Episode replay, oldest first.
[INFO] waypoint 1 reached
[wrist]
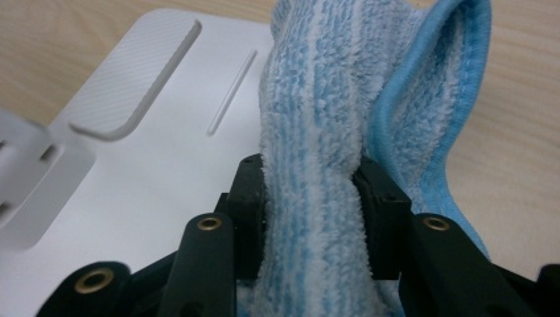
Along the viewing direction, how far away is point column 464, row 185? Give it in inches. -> 4.7 inches
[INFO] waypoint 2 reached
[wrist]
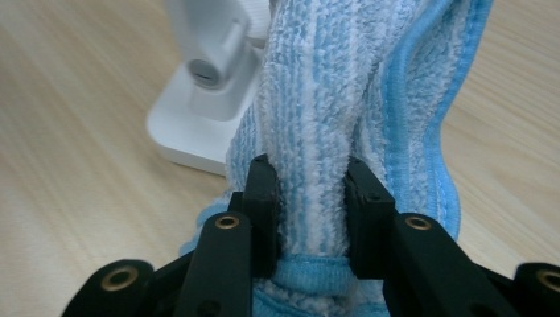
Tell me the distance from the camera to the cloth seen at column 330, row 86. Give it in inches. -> 3.1 inches
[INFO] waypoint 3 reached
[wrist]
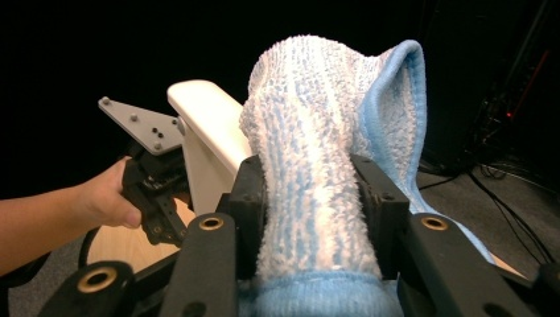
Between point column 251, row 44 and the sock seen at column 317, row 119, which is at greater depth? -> point column 251, row 44
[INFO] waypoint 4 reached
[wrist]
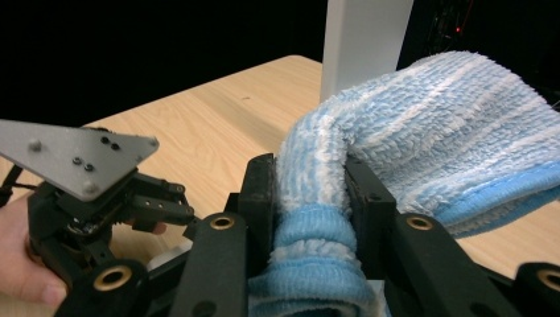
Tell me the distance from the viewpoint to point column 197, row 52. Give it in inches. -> 47.0 inches
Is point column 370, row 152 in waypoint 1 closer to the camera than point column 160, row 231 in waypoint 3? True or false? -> true
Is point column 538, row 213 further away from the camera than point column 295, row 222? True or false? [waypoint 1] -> true
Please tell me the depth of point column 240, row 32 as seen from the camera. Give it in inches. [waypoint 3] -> 47.8 inches
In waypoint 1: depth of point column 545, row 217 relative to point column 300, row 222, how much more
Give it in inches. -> 1.6 inches
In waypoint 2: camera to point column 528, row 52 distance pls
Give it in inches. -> 7.9 inches
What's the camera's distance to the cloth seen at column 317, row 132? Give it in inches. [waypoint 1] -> 3.0 inches
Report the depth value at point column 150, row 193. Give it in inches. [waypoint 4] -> 9.2 inches
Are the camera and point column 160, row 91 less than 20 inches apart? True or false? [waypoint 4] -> false
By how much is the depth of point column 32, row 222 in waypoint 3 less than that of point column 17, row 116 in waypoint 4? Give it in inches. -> 25.5 inches
